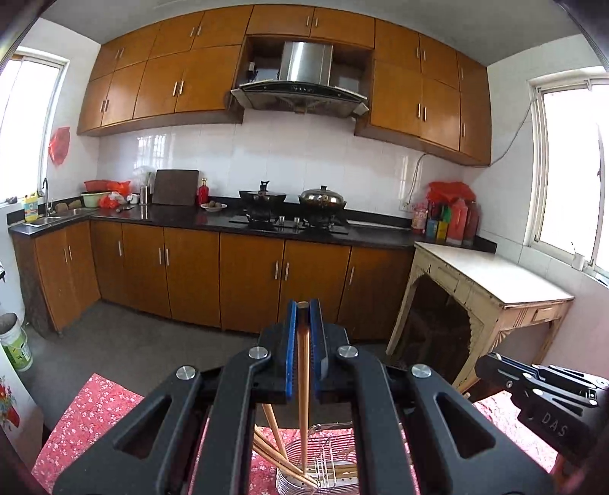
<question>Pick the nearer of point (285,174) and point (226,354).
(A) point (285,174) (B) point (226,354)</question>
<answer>(B) point (226,354)</answer>
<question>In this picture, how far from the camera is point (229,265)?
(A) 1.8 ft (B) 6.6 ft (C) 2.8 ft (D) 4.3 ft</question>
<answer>(D) 4.3 ft</answer>
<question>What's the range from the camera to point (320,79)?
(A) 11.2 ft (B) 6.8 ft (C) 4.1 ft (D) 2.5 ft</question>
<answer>(C) 4.1 ft</answer>
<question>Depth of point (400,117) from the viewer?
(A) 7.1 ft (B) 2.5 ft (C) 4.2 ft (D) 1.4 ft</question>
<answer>(C) 4.2 ft</answer>
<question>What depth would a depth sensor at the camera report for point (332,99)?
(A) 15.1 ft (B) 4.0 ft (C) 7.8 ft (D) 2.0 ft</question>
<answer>(B) 4.0 ft</answer>
